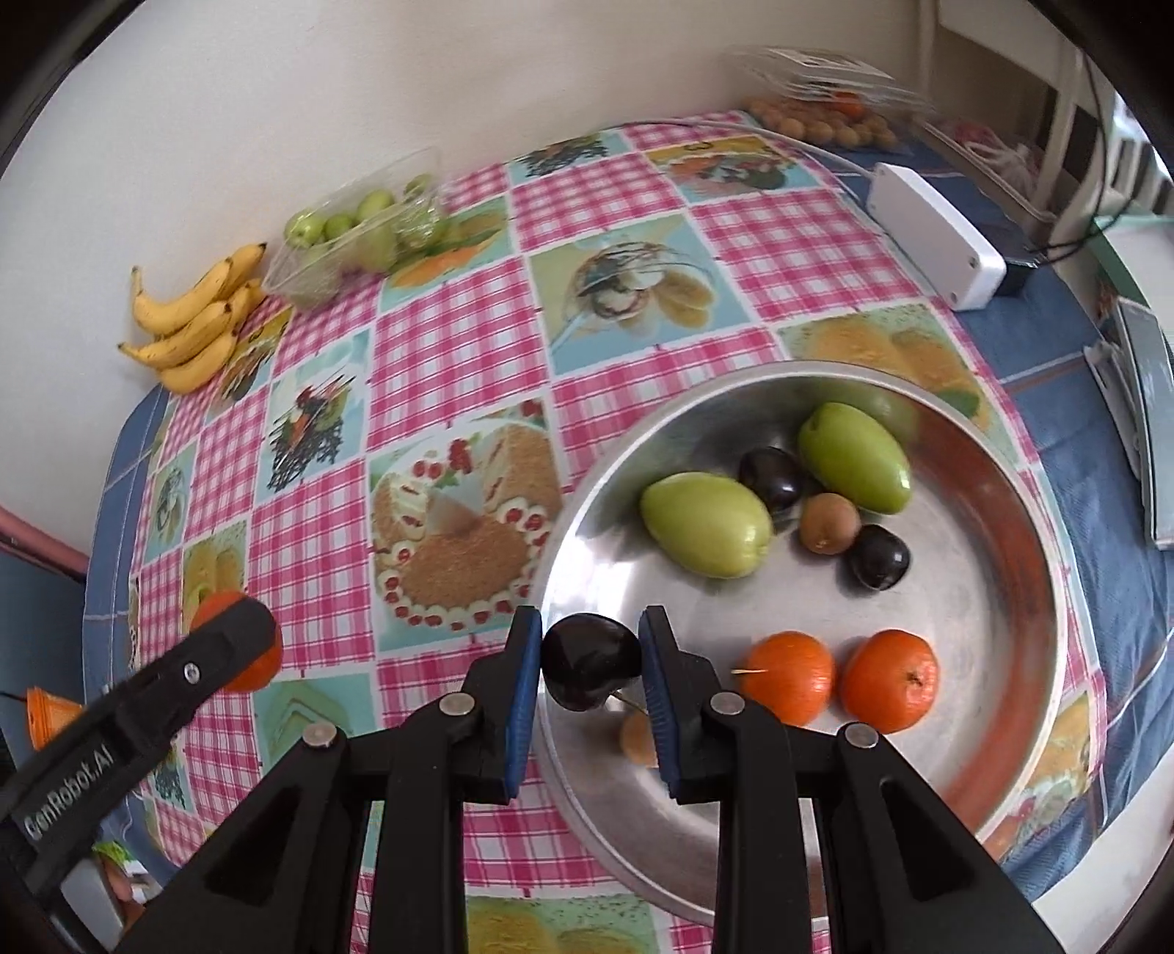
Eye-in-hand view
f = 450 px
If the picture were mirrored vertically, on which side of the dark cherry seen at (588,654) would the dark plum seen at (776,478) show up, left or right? Right
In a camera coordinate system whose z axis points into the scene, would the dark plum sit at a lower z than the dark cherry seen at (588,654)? No
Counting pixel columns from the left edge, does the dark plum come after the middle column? Yes
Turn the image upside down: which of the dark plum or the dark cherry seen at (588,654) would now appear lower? The dark plum
